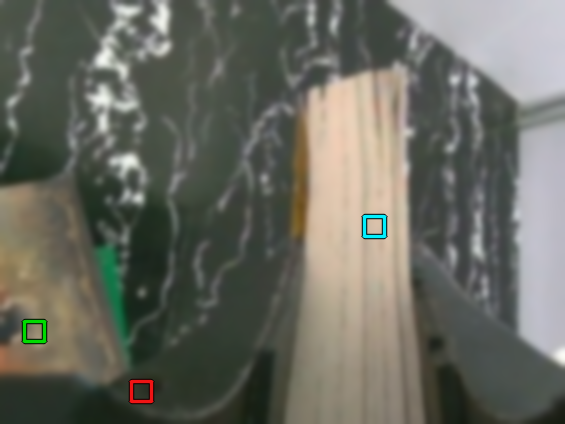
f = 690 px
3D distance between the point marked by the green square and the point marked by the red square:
0.40 meters
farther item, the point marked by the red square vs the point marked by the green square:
The point marked by the green square
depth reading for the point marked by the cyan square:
0.13 meters
